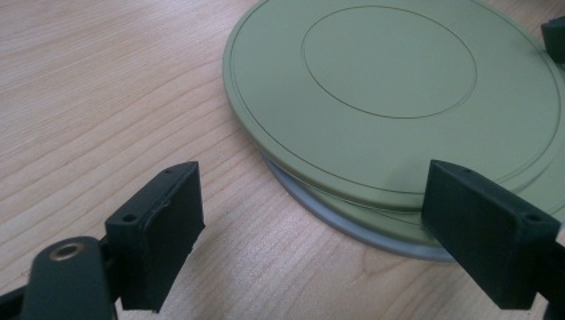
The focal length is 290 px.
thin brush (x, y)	Not in this picture.
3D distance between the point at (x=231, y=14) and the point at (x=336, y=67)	10 cm.
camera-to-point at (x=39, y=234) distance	11 cm.
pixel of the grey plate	(x=360, y=234)
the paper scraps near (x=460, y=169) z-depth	Not in this picture.
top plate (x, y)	(x=387, y=100)
